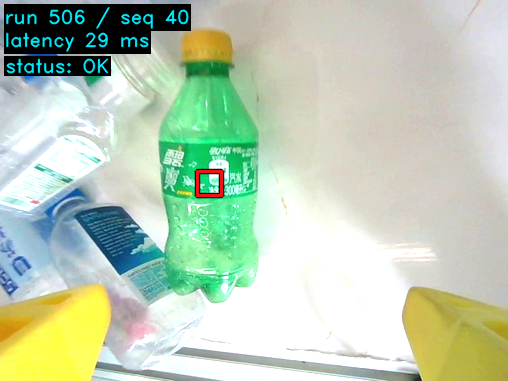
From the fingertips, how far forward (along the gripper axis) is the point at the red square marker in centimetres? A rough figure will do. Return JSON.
{"answer_cm": 8}
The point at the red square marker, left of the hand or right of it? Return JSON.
{"answer": "left"}
